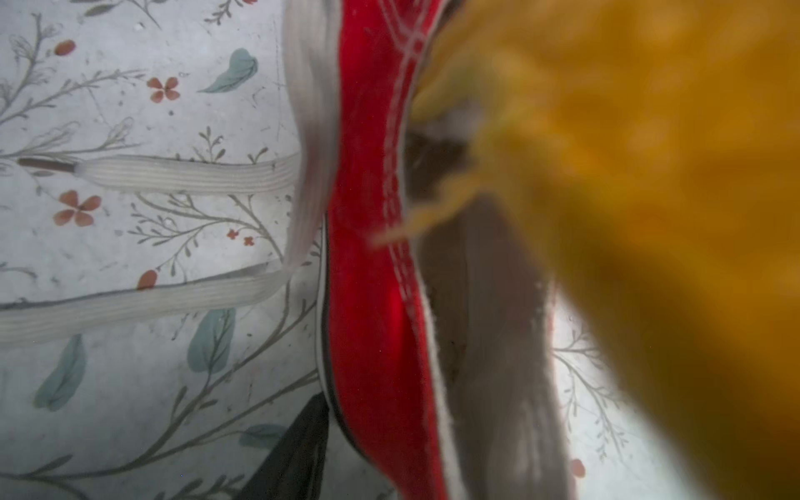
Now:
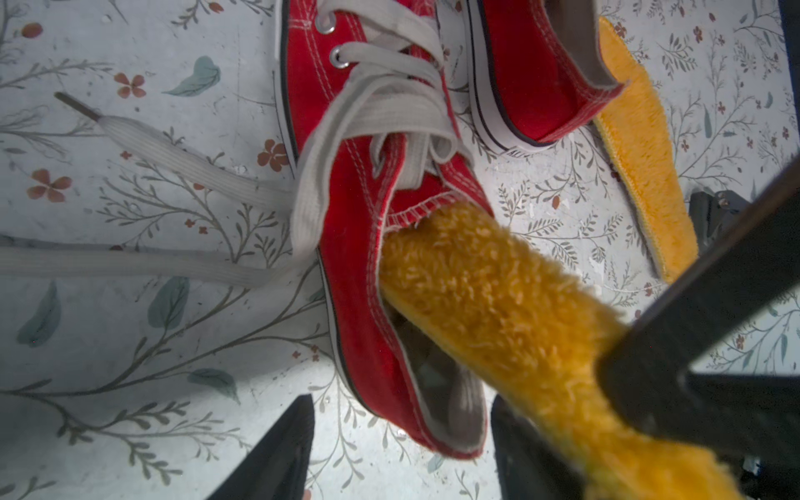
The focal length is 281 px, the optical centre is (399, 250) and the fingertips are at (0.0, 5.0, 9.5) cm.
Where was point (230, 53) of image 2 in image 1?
[267, 42]
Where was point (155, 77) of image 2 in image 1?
[189, 77]
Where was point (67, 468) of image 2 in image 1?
out of view
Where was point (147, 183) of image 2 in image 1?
[183, 192]
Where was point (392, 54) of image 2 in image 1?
out of view
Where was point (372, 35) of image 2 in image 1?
out of view
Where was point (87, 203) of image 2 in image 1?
[118, 223]
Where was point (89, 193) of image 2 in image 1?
[120, 211]
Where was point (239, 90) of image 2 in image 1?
[279, 78]
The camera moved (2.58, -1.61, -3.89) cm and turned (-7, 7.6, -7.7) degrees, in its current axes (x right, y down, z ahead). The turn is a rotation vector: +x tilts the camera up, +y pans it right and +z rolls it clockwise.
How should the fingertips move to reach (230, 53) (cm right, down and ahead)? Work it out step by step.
Match in image 1: (267, 42)
Lens distortion: small
Corrected for the turn = (267, 42) rotated by (7, -7.6, 7.7) degrees = (237, -59)
Disparity in y = -59 − 53 = -112 px
Pixels from centre = -59 − 250 = -309 px
Depth = (focal length × move down − pixels from centre × move ahead) / disparity = (281 × (-1.61) − (-309) × (-3.89)) / (-112) = (-452.41 − 1202.01) / (-112) = -1654.42 / (-112) = 14.8 cm
Right of the camera ≈ -9.0 cm
Down from the camera ≈ -9.8 cm
From the fingertips = (right, down, depth) − fingertips = (-9.0, -9.8, 14.8) − (0.0, 5.0, 9.5) = (-9.0, -14.8, 5.3) cm
Is that point where the fingertips would close? no
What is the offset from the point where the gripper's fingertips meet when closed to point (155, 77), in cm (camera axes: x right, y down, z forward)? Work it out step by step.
Match in image 1: (189, 77)
Lens distortion: small
Corrected for the turn = (189, 77) rotated by (7, -7.6, 7.7) degrees = (132, -38)
Disparity in y = -38 − 77 = -115 px
Pixels from centre = -38 − 250 = -288 px
Depth = (focal length × move down − pixels from centre × move ahead) / disparity = (281 × (-1.61) − (-288) × (-3.89)) / (-115) = (-452.41 − 1120.32) / (-115) = -1572.73 / (-115) = 13.7 cm
Right of the camera ≈ -12.0 cm
Down from the camera ≈ -7.9 cm
From the fingertips = (right, down, depth) − fingertips = (-12.0, -7.9, 13.7) − (0.0, 5.0, 9.5) = (-12.0, -12.9, 4.2) cm
Is that point where the fingertips would close? no
